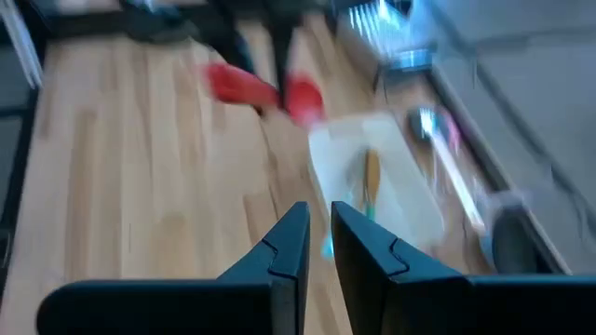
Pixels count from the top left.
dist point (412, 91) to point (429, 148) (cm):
13.1
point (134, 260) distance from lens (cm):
41.3
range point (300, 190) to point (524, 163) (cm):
39.5
